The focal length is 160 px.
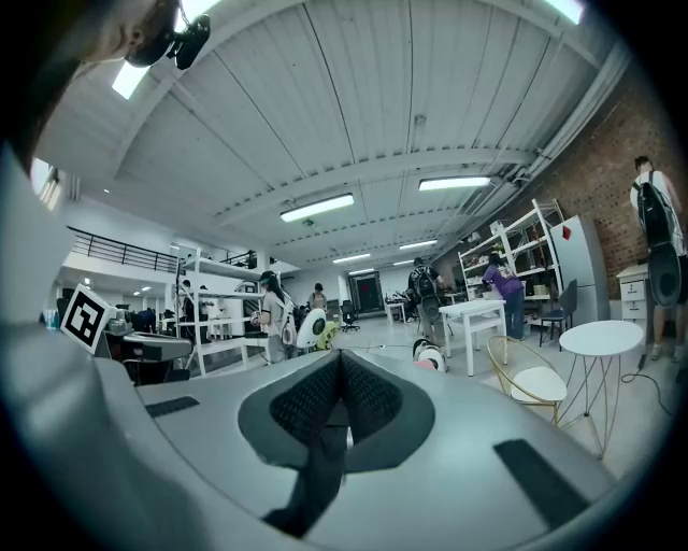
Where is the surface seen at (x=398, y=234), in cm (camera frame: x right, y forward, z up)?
(166.8, 470.3, 119.4)

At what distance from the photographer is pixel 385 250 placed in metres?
5.67

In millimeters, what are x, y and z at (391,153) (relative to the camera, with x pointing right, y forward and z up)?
(661, 1865, 1635)

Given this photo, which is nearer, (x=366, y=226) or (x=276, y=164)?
(x=276, y=164)

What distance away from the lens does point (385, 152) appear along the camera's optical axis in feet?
6.05

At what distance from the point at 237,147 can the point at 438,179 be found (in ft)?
8.77

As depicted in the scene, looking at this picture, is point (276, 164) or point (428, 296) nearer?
point (276, 164)

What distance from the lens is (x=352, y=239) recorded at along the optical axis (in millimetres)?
4770

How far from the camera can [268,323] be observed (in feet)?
5.18

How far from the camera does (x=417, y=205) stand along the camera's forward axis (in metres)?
3.22

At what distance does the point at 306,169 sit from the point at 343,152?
0.56 meters

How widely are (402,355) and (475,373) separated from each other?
1347mm

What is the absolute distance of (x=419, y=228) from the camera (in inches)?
175.42

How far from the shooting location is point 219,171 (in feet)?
5.45

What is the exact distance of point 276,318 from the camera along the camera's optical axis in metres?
1.60

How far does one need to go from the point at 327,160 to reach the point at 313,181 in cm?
37.0

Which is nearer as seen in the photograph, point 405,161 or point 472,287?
point 405,161
